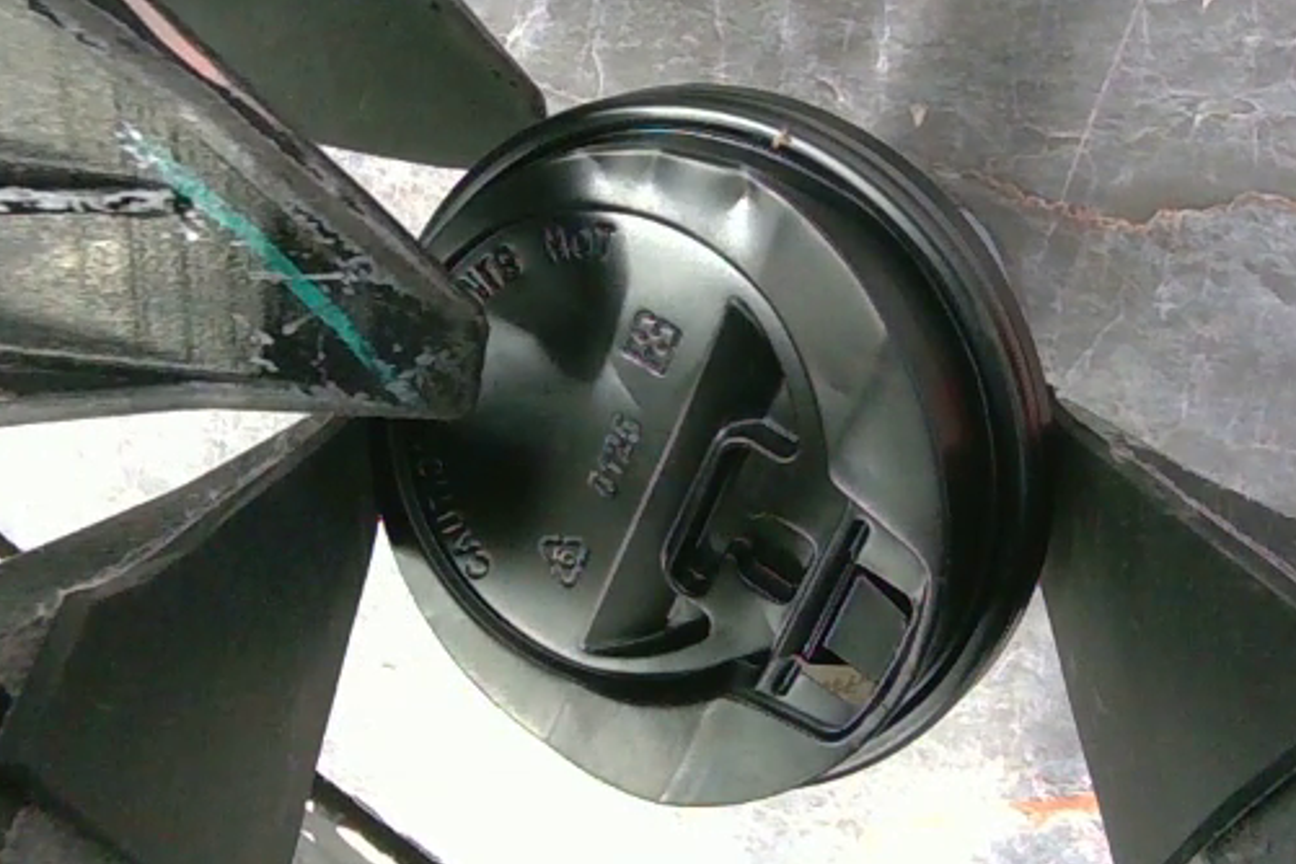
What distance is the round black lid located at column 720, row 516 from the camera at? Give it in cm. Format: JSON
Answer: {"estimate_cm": 12.8}
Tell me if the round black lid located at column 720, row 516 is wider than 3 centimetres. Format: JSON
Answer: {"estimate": true}
